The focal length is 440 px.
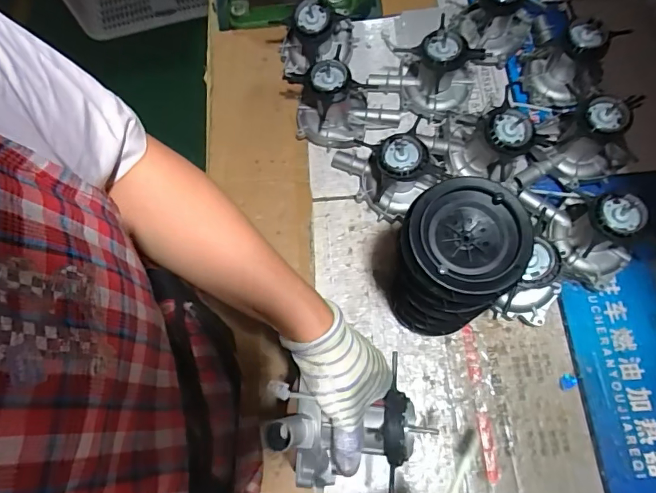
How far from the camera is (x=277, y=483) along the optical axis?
523mm

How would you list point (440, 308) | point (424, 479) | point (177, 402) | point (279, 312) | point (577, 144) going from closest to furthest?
point (177, 402), point (279, 312), point (440, 308), point (424, 479), point (577, 144)

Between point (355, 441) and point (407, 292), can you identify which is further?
point (407, 292)

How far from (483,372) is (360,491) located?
20.8cm

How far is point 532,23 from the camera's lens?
2.280 ft

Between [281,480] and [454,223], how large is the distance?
368mm

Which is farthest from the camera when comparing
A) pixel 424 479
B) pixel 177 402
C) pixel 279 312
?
pixel 424 479

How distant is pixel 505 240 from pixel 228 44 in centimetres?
62.3

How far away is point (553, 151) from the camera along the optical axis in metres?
0.619

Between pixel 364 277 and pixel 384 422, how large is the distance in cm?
24.7

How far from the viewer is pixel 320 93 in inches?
23.67

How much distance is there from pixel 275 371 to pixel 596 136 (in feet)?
1.661

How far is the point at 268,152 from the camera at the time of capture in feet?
2.220

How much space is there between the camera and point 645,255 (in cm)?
59.0

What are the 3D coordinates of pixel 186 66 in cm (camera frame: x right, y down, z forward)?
(-49.8, -63.3, 155.6)

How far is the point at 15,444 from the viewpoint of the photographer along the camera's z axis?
0.487ft

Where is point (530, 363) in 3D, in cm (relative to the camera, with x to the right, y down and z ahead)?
(25.5, 14.7, 55.7)

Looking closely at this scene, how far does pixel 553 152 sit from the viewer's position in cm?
61.9

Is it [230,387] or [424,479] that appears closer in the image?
[230,387]

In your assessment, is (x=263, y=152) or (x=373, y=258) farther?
(x=263, y=152)

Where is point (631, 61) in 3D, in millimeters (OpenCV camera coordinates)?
(520, -317, 760)

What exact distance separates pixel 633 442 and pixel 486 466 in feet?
0.577

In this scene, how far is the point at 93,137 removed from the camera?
0.928ft
